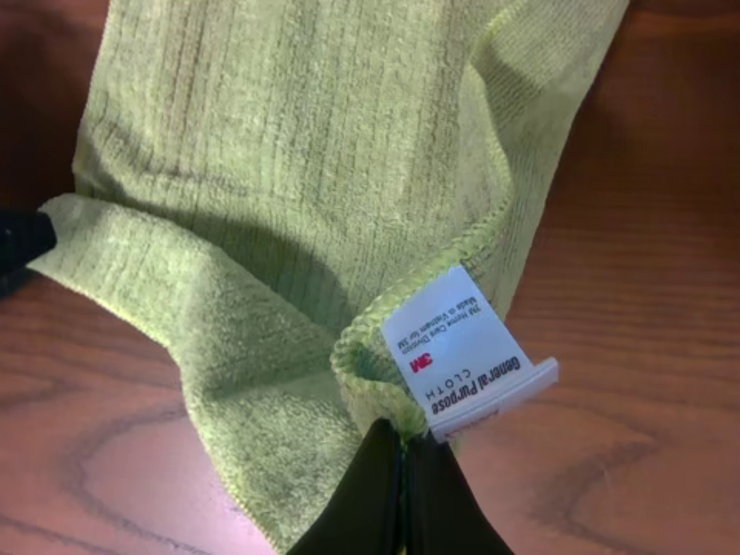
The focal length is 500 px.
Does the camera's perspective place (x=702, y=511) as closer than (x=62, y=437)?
Yes

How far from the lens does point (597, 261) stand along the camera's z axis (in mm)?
216

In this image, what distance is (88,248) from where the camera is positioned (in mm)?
234

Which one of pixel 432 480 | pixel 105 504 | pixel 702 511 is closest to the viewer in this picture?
pixel 432 480

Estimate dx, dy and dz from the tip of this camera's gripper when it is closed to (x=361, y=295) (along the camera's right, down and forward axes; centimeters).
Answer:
(-0.9, -2.7, 12.8)

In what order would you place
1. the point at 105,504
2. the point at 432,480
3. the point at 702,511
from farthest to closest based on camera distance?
the point at 105,504 > the point at 702,511 > the point at 432,480

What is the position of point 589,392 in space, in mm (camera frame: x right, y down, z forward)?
(97, 51, 215)

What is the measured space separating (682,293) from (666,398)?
0.05 metres

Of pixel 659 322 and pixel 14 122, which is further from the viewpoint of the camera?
pixel 14 122

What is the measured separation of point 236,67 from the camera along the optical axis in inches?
9.55

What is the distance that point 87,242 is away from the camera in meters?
0.23

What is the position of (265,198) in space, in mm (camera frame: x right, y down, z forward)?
(-48, -37, 234)

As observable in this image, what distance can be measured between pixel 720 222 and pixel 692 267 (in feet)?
0.08

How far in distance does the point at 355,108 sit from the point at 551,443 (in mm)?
176

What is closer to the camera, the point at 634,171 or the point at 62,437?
the point at 634,171

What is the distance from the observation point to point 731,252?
207 mm

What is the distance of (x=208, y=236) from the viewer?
0.780 ft

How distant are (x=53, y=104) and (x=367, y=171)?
17.2 centimetres

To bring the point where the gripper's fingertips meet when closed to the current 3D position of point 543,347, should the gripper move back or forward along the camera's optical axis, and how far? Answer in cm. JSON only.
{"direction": "forward", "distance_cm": 12.4}

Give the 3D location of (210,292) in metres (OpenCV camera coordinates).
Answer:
(-0.065, 0.006, 0.210)

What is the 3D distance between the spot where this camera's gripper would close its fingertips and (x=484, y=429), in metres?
0.14

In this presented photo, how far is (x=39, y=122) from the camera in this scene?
26.8 cm

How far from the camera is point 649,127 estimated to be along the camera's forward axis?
0.705 feet

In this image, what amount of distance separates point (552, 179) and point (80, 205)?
0.22 meters

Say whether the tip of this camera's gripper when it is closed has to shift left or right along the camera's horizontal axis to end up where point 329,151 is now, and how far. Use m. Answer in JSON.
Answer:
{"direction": "left", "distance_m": 0.025}

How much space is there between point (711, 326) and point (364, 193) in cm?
16.3

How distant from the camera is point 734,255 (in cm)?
20.6
